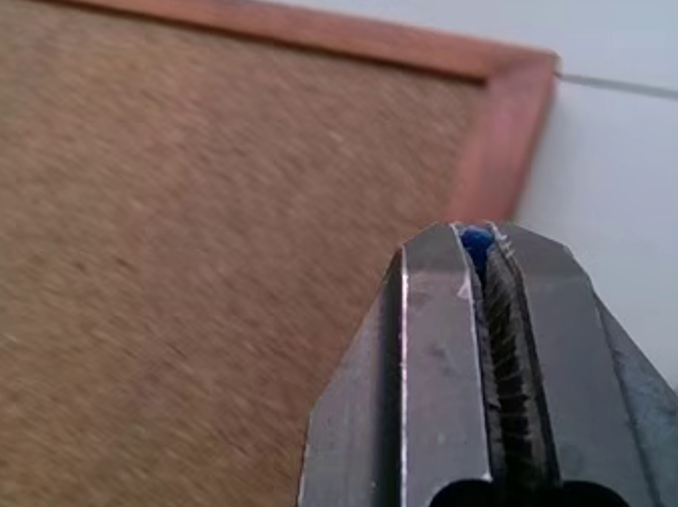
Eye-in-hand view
Prompt: closer one? point (296, 341) / point (407, 433)
A) point (407, 433)
B) point (296, 341)
Response: A)

Prompt: Answer this for the image: point (81, 101) closer to the camera than point (27, 264)?
A) No
B) Yes
Response: A)

Prompt: Report the depth value at point (184, 296).
A) 12 centimetres
B) 22 centimetres
C) 7 centimetres
Response: B)

Prompt: Estimate the real-world distance between point (296, 341) and point (184, 296).
A) 6 centimetres
B) 4 centimetres
Response: B)

Prompt: Estimate the real-world distance between point (81, 101) and point (407, 433).
A) 24 centimetres
B) 12 centimetres
Response: A)

Prompt: Depth of point (151, 192) from the viewer?
A) 39 centimetres
B) 10 centimetres
C) 24 centimetres
D) 15 centimetres
Response: C)

Prompt: Estimate depth: point (501, 91).
A) 24 centimetres
B) 43 centimetres
C) 8 centimetres
D) 14 centimetres
Response: A)

Prompt: Estimate the distance that separates point (501, 91) and point (151, 192).
A) 11 centimetres
B) 21 centimetres
C) 39 centimetres
D) 73 centimetres
Response: A)

